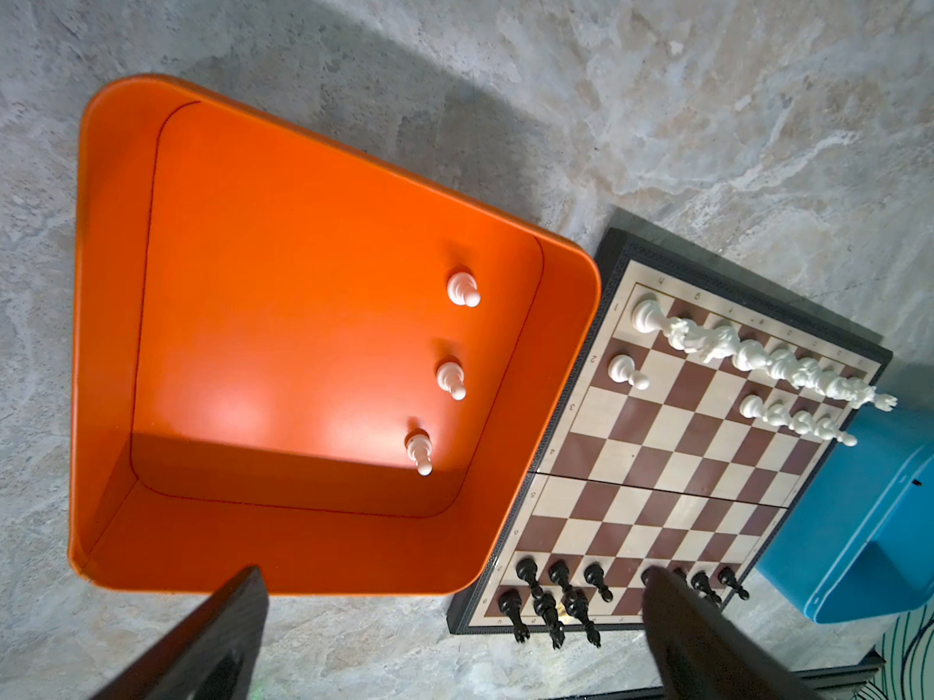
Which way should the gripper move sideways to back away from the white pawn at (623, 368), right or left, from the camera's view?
left
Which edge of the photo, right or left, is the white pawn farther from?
left
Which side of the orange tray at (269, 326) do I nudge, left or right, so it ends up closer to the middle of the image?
left
